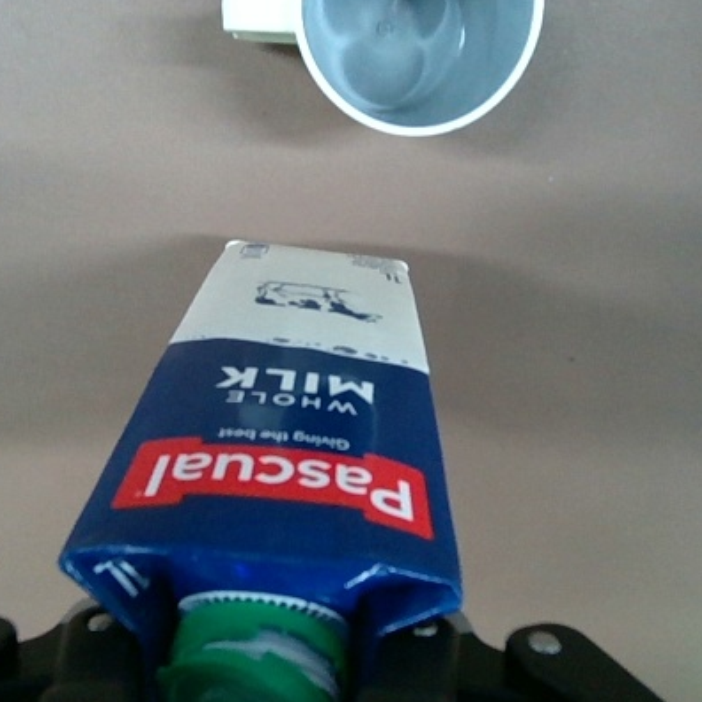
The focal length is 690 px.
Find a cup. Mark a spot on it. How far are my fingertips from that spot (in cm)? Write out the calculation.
Where the fingertips would meet: at (277, 593), depth ~ 16.4 cm
Cup: at (412, 2), depth ~ 30.6 cm
Ahead = object depth - fingertip depth = 30.6 - 16.4 = 14.2 cm
Right of the fingertips ~ 5.1 cm
Down from the fingertips ~ -21.1 cm
Distance = sqrt(ahead**2 + right**2 + down**2) = sqrt(14.2**2 + 5.1**2 + (-21.1)**2) = 25.9 cm
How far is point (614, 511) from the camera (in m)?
0.413
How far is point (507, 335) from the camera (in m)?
0.371
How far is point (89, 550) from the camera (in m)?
0.104
